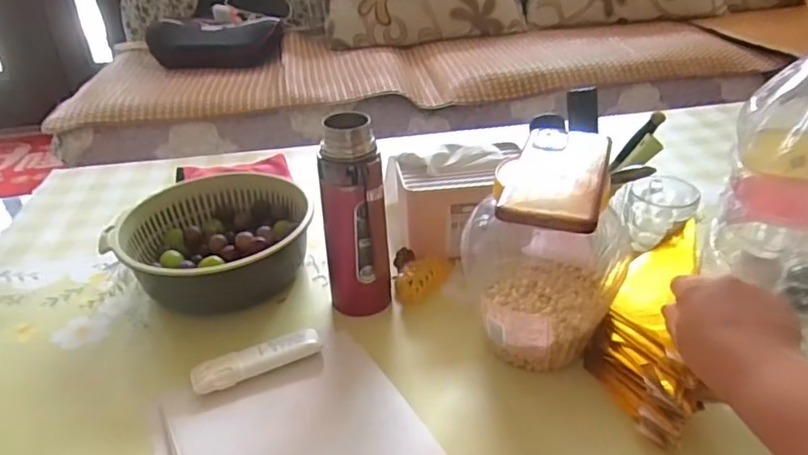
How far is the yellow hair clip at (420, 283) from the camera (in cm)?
67.8
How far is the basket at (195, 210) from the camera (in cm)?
73.5
